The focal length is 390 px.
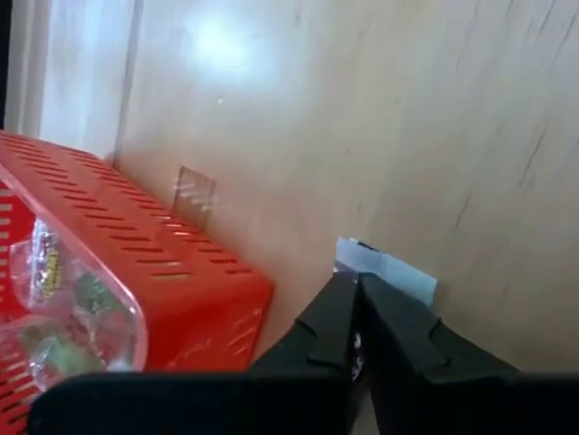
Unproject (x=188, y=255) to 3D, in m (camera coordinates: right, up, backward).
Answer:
(-0.030, -0.011, -0.120)

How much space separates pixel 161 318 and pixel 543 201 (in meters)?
0.089

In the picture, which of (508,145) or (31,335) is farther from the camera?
(31,335)

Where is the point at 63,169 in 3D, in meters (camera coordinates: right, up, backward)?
(-0.080, 0.017, -0.145)

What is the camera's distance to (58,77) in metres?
0.218

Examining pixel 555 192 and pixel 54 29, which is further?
pixel 54 29

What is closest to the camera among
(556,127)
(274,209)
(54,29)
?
(556,127)

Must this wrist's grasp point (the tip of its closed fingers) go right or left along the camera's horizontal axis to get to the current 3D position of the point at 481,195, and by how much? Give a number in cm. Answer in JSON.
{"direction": "right", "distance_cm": 2.7}

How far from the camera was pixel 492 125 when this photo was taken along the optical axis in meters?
0.089

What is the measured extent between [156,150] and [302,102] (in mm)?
76

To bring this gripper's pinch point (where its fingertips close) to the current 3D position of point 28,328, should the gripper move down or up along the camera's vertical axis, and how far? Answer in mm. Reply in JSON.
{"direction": "down", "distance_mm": 30}

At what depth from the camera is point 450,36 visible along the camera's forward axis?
0.307ft

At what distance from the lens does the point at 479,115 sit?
90 mm

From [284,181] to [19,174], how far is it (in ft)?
0.255

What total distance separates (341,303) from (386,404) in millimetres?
22

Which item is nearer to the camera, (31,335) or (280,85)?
(280,85)

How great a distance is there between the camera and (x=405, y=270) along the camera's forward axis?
103mm

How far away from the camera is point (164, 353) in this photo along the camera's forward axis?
0.302 feet

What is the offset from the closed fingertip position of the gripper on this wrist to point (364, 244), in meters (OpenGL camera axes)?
(0.002, 0.012, -0.003)

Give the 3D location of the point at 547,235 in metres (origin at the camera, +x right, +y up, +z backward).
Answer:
(0.058, -0.004, -0.083)

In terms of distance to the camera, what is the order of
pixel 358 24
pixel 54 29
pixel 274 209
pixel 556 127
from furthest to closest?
pixel 54 29 → pixel 274 209 → pixel 358 24 → pixel 556 127

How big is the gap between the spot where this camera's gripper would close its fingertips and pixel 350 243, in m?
0.014

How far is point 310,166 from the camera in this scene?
0.122 meters

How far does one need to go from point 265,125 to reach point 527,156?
0.260 ft

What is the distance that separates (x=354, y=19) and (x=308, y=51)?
0.017m

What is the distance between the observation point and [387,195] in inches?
4.18

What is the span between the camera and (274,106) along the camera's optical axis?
12.9cm
